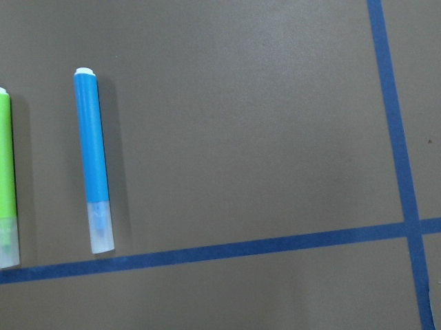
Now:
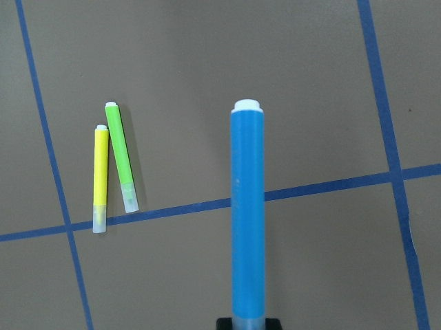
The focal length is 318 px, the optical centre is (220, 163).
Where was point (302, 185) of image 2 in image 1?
[285, 236]
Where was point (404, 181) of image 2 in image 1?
[423, 236]
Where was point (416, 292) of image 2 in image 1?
out of view
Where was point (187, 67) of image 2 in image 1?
[128, 51]
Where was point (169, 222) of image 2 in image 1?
[69, 286]
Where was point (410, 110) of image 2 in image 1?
[430, 141]
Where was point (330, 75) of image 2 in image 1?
[329, 86]
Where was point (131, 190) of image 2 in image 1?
[9, 230]
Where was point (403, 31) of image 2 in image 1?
[421, 41]
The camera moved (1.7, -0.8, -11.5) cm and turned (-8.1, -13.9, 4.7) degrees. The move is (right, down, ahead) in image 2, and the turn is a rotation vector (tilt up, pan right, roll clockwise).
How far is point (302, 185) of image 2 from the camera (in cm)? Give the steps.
In image 1: (285, 236)
Lens distortion: small
Corrected for the turn = (285, 236) rotated by (8.1, 13.9, -4.7) degrees = (373, 185)
Disparity in x = 373 - 302 = 71 px
Pixels from centre = 373 - 220 = 153 px
Depth = (focal length * move right - pixels from centre * move ahead) / disparity = (318 * 1.7 - 153 * (-11.5)) / 71 = (540.6 - (-1759.5)) / 71 = 2300.1 / 71 = 32.4 cm
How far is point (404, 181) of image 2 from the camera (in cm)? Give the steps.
In image 1: (423, 236)
Lens distortion: small
Corrected for the turn = (423, 236) rotated by (8.1, 13.9, -4.7) degrees = (553, 177)
Disparity in x = 553 - 404 = 149 px
Pixels from centre = 553 - 220 = 333 px
Depth = (focal length * move right - pixels from centre * move ahead) / disparity = (318 * 1.7 - 333 * (-11.5)) / 149 = (540.6 - (-3829.5)) / 149 = 4370.1 / 149 = 29.3 cm
